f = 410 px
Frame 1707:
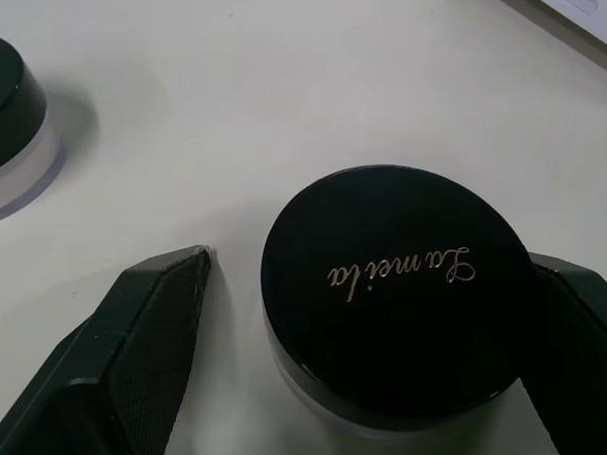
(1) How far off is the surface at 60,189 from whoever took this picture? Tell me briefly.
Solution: Somewhere near 11.5 centimeters.
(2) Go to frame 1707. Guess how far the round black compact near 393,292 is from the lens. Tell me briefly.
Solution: Depth: 7.1 centimeters.
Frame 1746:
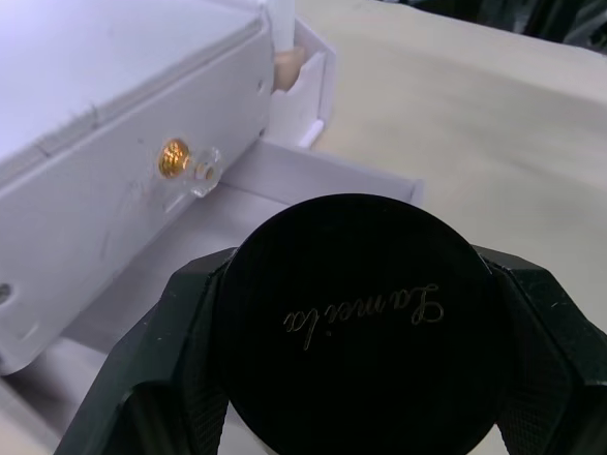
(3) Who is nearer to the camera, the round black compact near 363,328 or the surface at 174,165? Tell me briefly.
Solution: The round black compact near 363,328, I think.
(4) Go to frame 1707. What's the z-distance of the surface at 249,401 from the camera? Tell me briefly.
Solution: 8.9 centimeters from the camera.
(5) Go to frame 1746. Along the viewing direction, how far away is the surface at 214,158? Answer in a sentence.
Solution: It's roughly 17.0 centimeters from the lens.
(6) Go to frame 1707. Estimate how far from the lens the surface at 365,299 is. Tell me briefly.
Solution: About 7.0 centimeters.
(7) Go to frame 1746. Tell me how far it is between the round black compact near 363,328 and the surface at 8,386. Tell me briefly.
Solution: About 10.7 centimeters apart.
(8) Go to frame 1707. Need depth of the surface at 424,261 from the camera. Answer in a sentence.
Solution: The camera is 7.4 centimeters from the surface at 424,261.
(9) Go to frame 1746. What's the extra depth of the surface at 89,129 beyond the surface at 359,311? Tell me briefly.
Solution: Looks like 4.1 centimeters.
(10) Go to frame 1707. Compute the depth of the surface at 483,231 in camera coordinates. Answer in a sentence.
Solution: I'd say 7.8 centimeters.
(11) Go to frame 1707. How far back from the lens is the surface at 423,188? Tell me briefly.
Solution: Close to 8.2 centimeters.
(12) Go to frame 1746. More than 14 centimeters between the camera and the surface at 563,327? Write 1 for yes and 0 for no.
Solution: 0
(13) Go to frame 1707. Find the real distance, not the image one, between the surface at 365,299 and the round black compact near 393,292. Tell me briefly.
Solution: Best guess: 0.5 centimeters.
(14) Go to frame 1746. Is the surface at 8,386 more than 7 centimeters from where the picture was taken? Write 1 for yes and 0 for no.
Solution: 1
